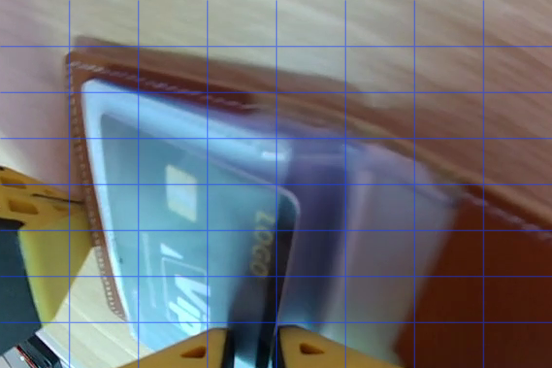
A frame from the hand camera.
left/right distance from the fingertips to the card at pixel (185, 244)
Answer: 16 mm left.
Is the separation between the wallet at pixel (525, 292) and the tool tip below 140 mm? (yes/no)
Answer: Yes.
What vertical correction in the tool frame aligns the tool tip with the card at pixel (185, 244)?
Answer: That's 22 mm up, gripper frame.
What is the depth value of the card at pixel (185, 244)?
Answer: 91 mm or so.
